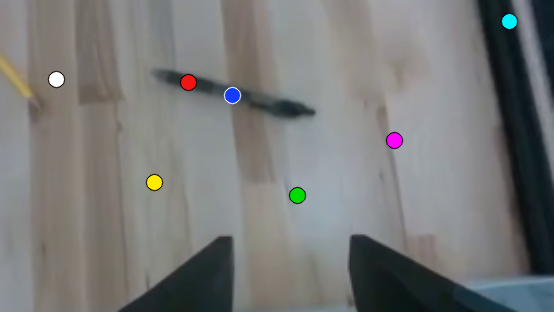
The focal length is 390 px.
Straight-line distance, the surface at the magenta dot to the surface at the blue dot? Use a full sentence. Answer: Going straight from the surface at the magenta dot to the surface at the blue dot covers 14.3 centimetres.
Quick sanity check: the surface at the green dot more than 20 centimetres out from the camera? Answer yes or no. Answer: yes
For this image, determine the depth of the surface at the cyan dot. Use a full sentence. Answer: The camera sees the surface at the cyan dot at a depth of 34.6 centimetres.
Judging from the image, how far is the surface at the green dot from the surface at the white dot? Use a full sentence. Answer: The distance of the surface at the green dot from the surface at the white dot is about 23.3 centimetres.
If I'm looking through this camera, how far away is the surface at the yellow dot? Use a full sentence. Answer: In this image, the depth of the surface at the yellow dot is roughly 32.1 centimetres.
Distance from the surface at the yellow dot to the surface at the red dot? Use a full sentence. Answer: Between the surface at the red dot and the surface at the yellow dot, the distance is 9.0 centimetres.
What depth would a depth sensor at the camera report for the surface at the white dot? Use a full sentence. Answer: By my estimate, the surface at the white dot is 33.5 centimetres from the camera.
